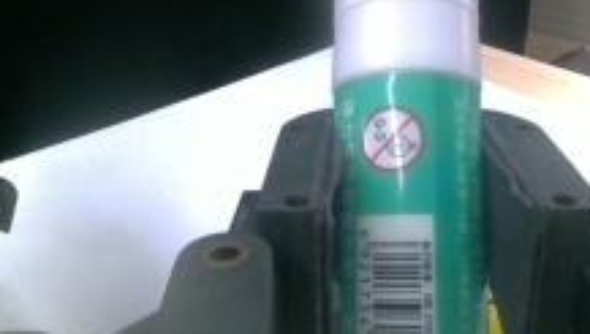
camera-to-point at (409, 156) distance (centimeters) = 8
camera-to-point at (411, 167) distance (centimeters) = 8
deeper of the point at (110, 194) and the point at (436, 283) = point at (110, 194)
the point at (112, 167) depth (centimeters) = 44
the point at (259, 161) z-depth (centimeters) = 41
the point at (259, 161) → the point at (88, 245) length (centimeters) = 12
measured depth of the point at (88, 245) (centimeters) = 36
